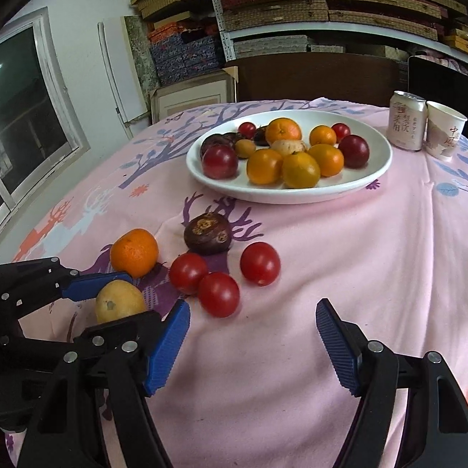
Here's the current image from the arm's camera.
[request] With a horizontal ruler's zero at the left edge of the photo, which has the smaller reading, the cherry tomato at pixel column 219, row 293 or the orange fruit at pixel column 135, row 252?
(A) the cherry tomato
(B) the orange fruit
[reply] B
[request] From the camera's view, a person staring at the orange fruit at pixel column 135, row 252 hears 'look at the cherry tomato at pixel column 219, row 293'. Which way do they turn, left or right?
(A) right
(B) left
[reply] A
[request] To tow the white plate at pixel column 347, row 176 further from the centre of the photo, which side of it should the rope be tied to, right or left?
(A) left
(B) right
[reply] B
